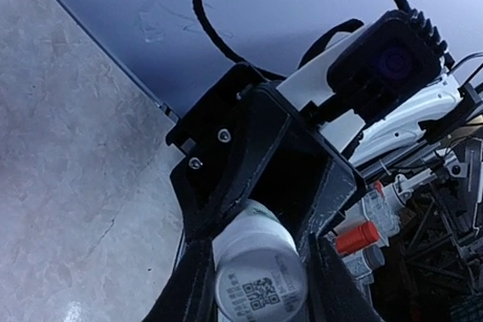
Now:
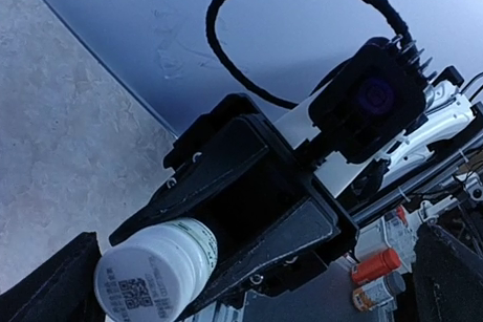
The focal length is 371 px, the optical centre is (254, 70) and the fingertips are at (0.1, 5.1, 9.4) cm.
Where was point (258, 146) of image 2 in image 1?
[283, 116]
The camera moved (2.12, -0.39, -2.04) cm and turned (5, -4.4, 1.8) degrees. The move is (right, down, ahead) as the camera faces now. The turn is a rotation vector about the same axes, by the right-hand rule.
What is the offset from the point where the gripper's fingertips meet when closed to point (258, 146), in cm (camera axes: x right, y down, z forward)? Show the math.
Same point in image 1: (283, 116)
Lens distortion: small
Without the rotation = (283, 116) rotated by (-5, 4.4, -1.8) degrees = (315, 148)
Disparity in x = 315 - 258 = 57 px
Pixels from centre = 315 - 254 = 61 px
Depth = (focal length · move right - pixels from centre · move ahead) / disparity = (371 · 2.12 - 61 · (-2.04)) / 57 = (786.52 - (-124.44)) / 57 = 910.96 / 57 = 16.0 cm
Right of the camera = (x - centre x) · depth / focal length = (258 - 254) · 16.0 / 371 = 0.2 cm
Down from the camera = (y - centre y) · depth / focal length = (146 - 70) · 16.0 / 371 = 3.3 cm
Offset = (right, down, depth) - fingertips = (0.2, 3.3, 16.0) - (0.1, 5.1, 9.4) = (0.1, -1.8, 6.6) cm
If I closed now, would that point be between the fingertips? no
